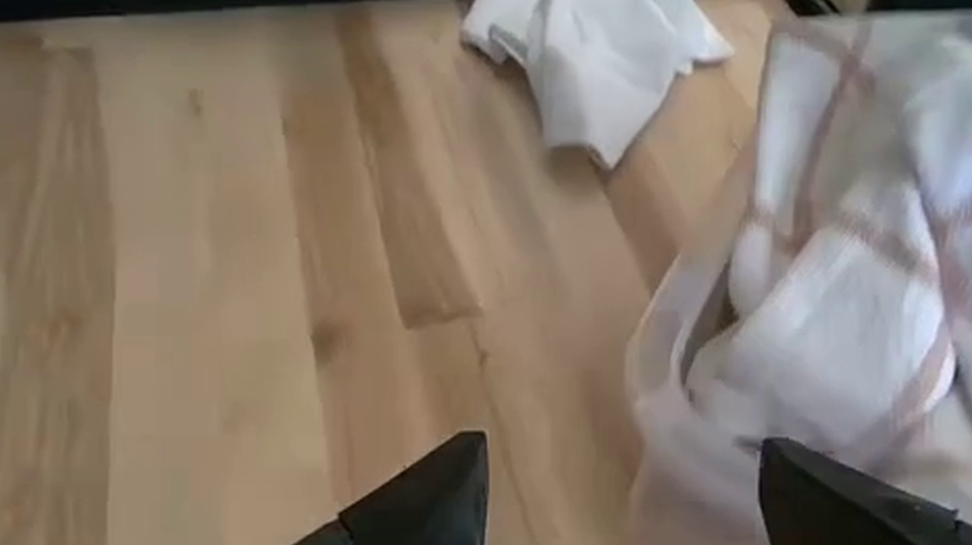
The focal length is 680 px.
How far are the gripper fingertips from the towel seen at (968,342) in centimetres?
11.6
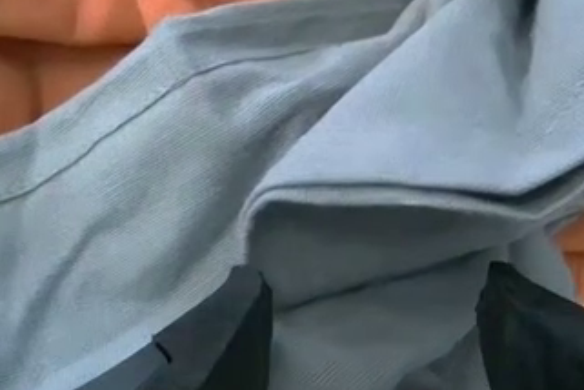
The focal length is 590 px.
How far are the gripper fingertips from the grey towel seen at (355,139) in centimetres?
2.9
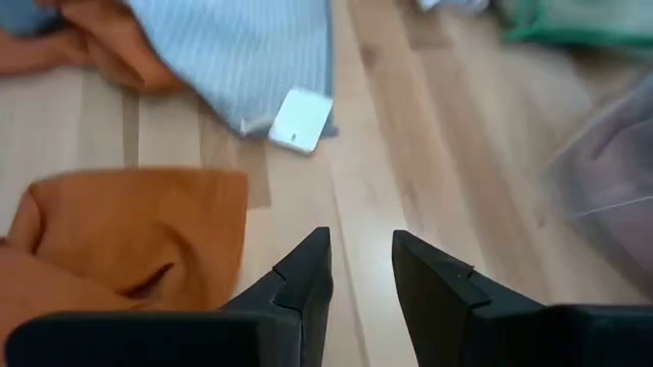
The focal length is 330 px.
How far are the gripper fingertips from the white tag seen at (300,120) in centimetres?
15.4
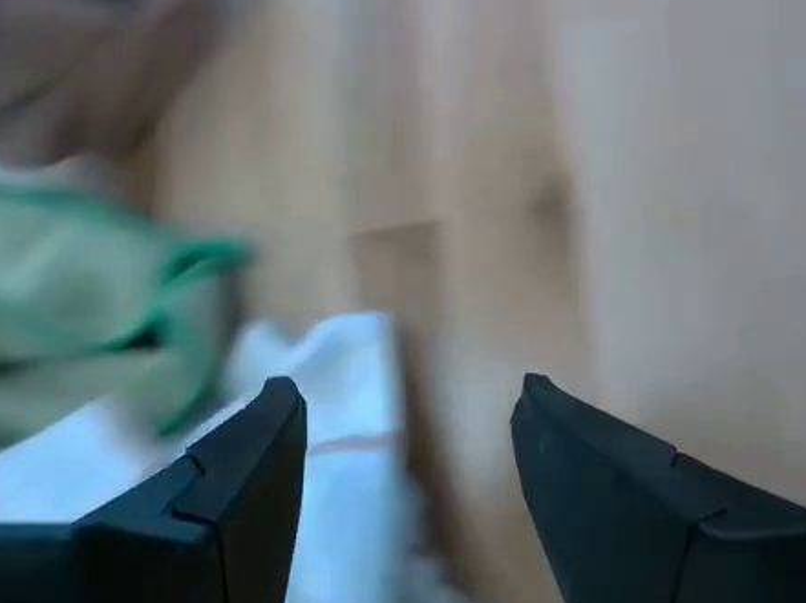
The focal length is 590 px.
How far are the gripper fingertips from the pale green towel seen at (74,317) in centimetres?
19.1
